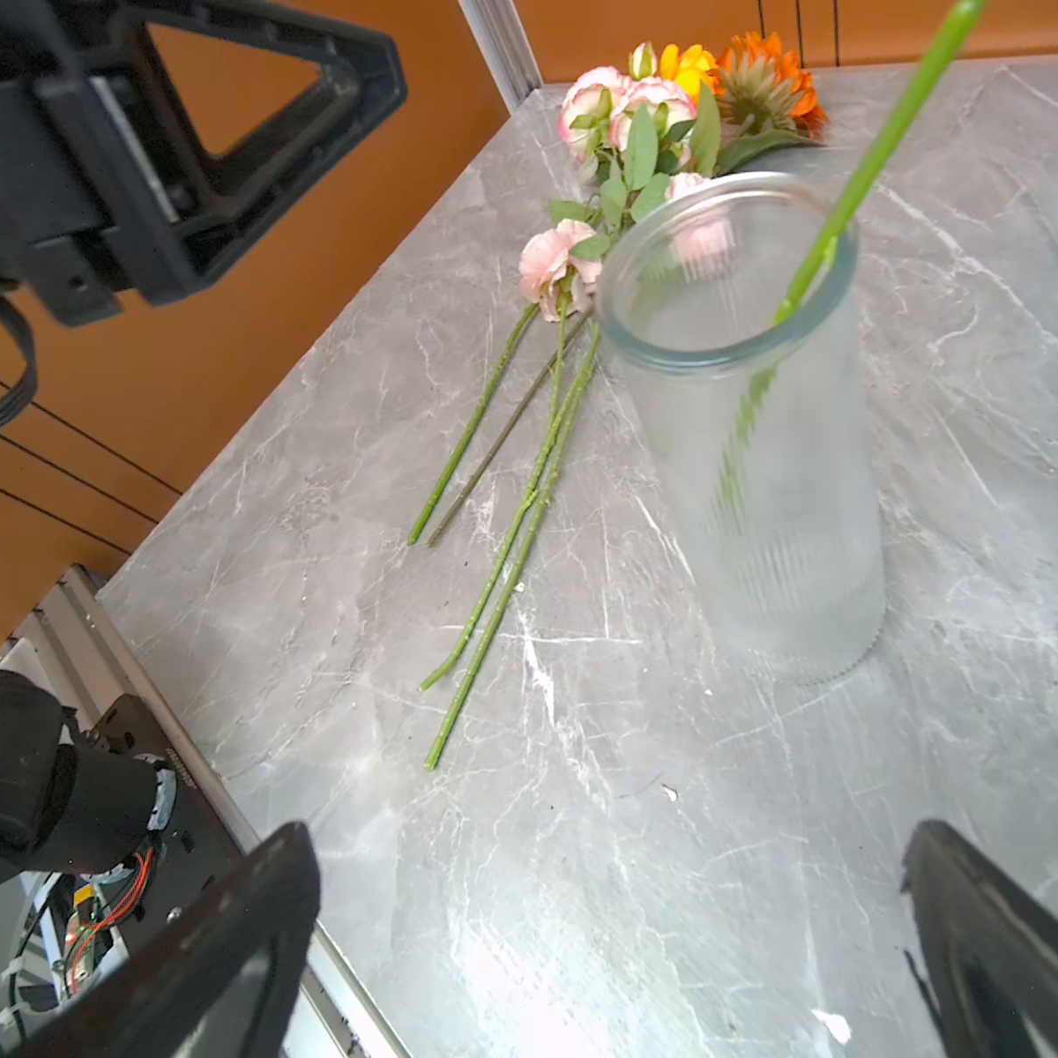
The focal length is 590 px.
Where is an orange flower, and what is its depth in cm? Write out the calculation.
Location: (764, 90)
Opposite edges: (719, 81), (813, 86)
Apparent size = sqrt((813 - 719)**2 + (86 - 81)**2) = 94 px
Actual size ~ 7.4 cm
Depth = focal length * actual size / apparent size = 590 * 7.4 / 94 = 46.4 cm
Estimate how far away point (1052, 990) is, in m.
0.063
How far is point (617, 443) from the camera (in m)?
0.404
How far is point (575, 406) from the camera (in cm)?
43.0
